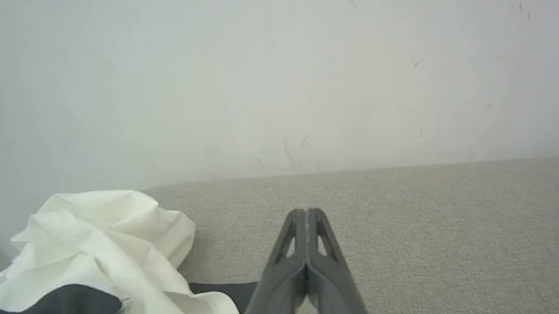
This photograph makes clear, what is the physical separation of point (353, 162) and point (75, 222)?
0.485 m

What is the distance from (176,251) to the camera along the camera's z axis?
0.289 m

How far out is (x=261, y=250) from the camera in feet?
1.020

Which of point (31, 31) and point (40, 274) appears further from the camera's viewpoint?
point (31, 31)

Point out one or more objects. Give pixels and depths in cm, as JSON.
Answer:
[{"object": "garment", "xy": [111, 248], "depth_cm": 21.2}]

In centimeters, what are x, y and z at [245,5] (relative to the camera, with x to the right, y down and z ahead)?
(-5.2, -22.9, 47.5)

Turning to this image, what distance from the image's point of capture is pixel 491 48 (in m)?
0.478

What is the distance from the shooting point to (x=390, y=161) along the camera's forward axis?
1.970ft

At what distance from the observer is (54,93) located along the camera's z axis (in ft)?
1.840

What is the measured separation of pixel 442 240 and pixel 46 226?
331 millimetres

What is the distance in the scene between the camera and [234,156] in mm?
612

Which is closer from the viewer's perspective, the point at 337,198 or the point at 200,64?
the point at 337,198

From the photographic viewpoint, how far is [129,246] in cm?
22.4

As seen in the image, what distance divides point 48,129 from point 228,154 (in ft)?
1.081

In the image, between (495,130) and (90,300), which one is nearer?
(90,300)

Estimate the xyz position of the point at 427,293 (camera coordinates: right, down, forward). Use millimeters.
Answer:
(123, 115, 233)

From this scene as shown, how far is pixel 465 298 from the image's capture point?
0.223 m

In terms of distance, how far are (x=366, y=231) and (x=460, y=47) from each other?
380 millimetres
